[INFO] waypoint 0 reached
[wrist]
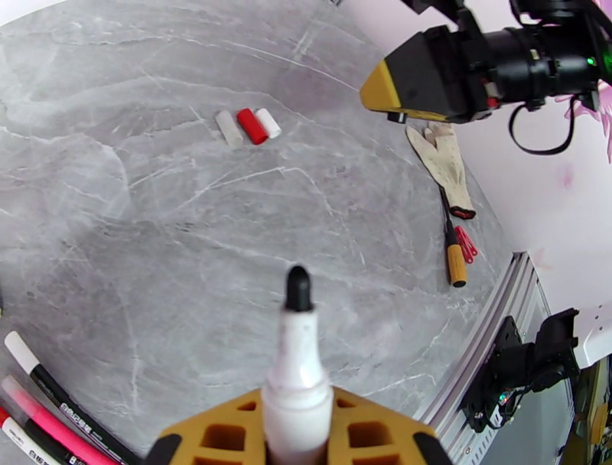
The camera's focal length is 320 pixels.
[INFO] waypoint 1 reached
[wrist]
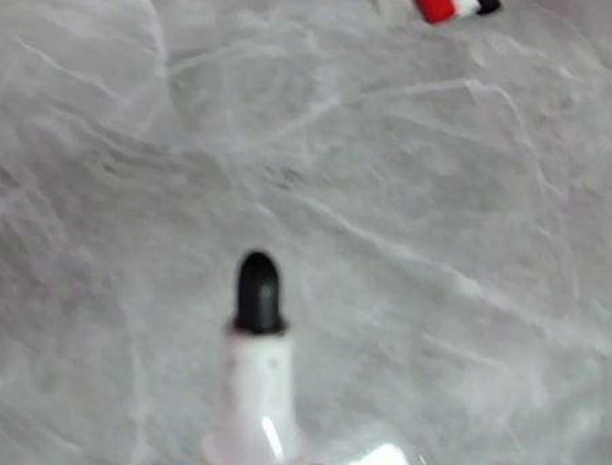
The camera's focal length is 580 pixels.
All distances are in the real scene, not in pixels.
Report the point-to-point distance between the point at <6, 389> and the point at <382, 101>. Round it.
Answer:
19 cm
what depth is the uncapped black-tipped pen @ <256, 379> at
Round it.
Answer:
7 cm
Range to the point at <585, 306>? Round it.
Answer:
29 cm
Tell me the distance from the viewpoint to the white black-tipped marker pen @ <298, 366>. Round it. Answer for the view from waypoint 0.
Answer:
6 cm
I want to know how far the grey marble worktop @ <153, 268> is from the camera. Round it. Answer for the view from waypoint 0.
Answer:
23 cm
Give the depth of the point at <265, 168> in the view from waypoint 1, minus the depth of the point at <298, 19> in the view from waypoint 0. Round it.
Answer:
-23 cm
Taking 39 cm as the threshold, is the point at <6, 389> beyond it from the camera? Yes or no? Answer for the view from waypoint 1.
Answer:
no
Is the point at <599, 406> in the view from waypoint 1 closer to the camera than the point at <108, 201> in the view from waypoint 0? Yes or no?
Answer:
no
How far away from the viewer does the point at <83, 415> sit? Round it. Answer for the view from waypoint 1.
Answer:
18 cm
